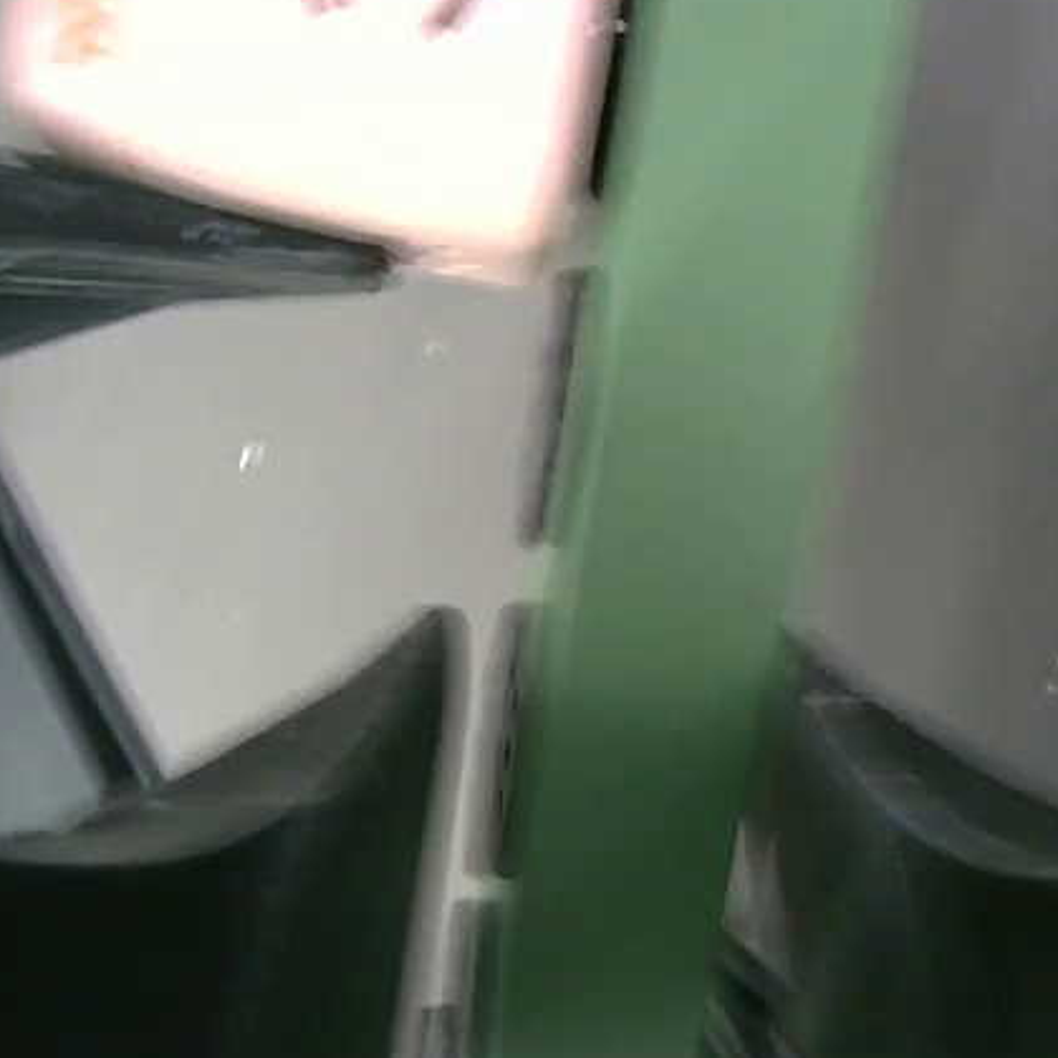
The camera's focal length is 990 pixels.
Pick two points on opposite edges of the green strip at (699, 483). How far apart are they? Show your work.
True span ≈ 2.6 cm
Edge pixels: (571, 461), (812, 504)
Span in pixels = √((812 − 571)² + (504 − 461)²) = 245 px
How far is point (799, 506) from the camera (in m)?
0.103
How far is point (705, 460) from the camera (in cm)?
10.2
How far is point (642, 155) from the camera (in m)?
0.097
